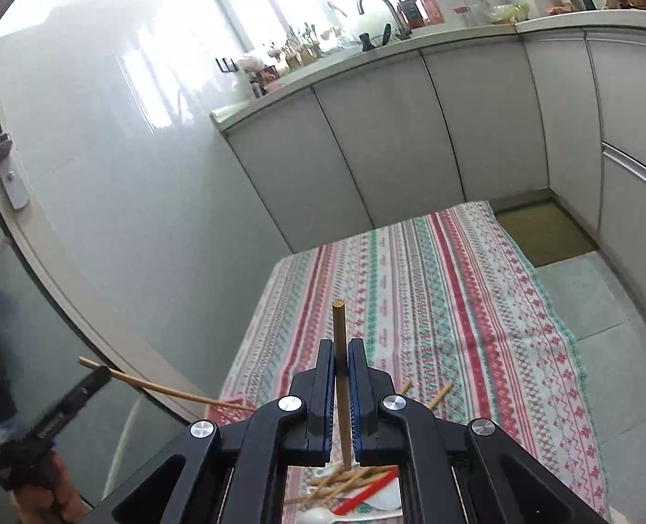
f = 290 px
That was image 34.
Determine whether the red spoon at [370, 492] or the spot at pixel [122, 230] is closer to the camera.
the red spoon at [370, 492]

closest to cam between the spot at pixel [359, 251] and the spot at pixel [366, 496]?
the spot at pixel [366, 496]

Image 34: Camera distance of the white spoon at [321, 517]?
25.3 centimeters

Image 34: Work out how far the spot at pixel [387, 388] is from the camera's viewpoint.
8.9 centimeters

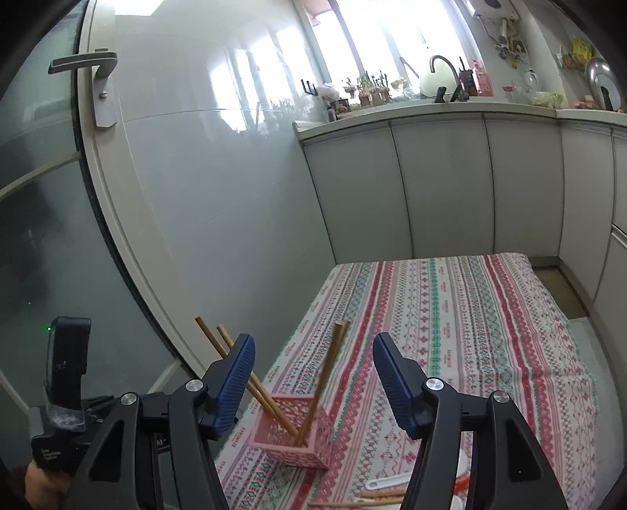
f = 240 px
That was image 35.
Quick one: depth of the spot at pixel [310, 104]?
107.8 centimeters

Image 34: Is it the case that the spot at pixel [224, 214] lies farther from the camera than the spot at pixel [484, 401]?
yes

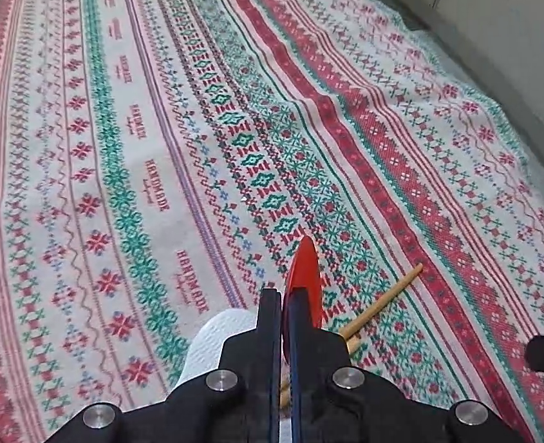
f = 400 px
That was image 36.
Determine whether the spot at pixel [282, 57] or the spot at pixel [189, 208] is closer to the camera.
the spot at pixel [189, 208]

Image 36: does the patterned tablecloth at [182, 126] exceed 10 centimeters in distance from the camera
yes

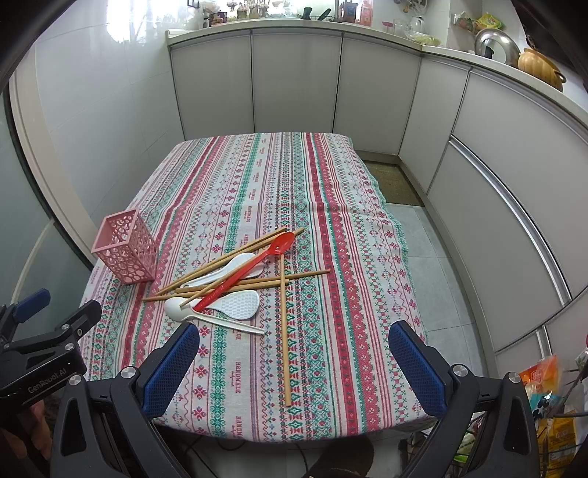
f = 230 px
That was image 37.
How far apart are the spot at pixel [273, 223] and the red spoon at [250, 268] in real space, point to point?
11.5 centimeters

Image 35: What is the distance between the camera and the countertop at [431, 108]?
68.4 centimeters

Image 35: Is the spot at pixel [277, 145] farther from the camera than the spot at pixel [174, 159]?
yes

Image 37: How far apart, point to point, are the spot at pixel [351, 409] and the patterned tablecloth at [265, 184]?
46.0 centimeters

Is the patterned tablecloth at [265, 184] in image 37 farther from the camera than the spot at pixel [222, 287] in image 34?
no

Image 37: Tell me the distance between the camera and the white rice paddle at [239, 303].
30.8 centimeters

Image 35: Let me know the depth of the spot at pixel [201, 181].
52.4 centimeters

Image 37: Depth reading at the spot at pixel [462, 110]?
52.2 centimeters

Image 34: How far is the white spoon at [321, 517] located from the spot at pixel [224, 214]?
92.3 centimeters

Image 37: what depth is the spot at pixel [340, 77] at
79.3 centimeters

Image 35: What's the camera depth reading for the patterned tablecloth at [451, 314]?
43.8 centimeters

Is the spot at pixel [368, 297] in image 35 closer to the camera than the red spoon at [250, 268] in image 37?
no

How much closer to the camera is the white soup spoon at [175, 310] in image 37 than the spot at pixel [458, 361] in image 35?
5.8 centimeters

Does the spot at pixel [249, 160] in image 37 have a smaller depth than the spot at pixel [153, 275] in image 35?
no

